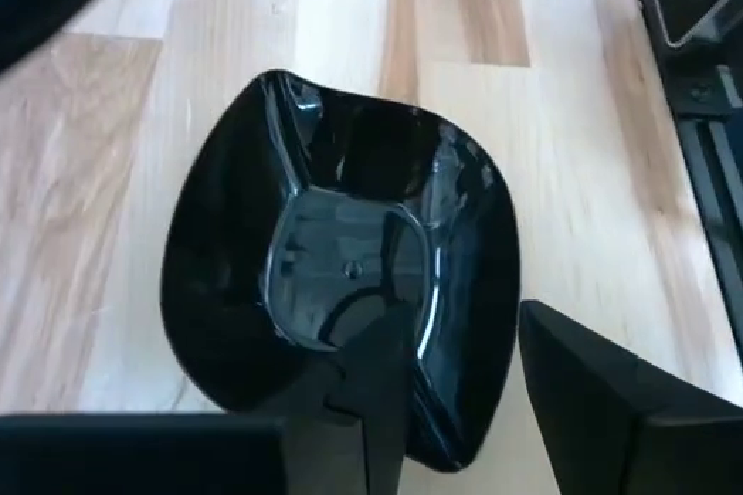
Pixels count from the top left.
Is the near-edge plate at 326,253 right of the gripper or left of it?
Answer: Left, as far as I can tell.
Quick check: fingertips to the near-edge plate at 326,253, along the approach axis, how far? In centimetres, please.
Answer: 2.2 centimetres forward.
